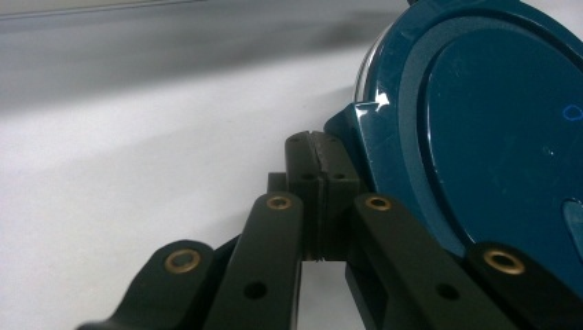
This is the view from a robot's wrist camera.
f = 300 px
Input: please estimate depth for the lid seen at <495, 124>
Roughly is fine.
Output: Close to 11 cm.
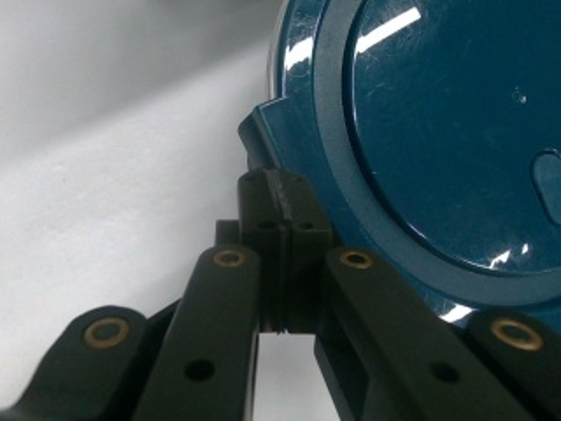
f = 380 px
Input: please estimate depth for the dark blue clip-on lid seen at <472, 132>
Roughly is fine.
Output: Close to 13 cm.
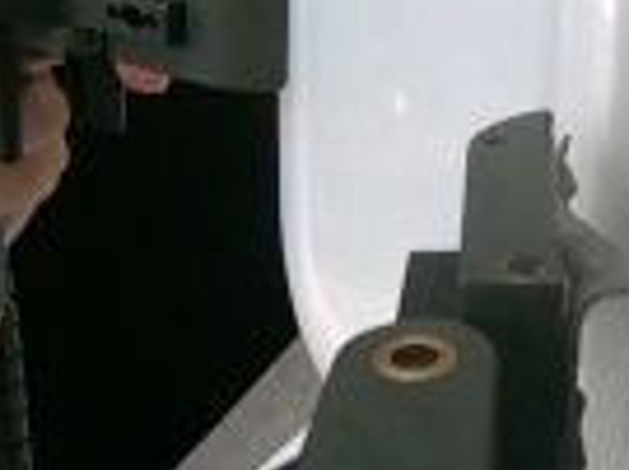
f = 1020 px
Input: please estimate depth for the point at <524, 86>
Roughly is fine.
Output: Close to 14 cm.
